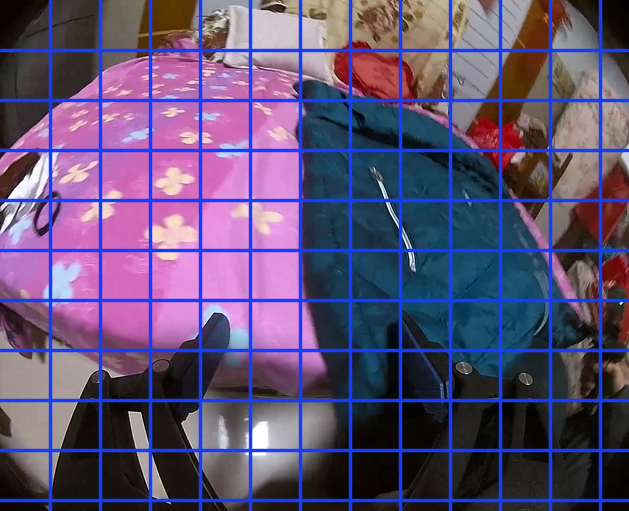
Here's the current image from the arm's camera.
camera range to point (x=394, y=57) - 34.5 inches.
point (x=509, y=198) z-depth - 17.3 inches.
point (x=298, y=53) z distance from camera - 25.2 inches.
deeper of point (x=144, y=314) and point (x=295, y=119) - Point (x=295, y=119).
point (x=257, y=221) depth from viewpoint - 7.1 inches.
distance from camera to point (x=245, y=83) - 17.4 inches.
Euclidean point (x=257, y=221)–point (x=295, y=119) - 10.1 inches.
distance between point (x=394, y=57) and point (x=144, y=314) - 55.2 inches.
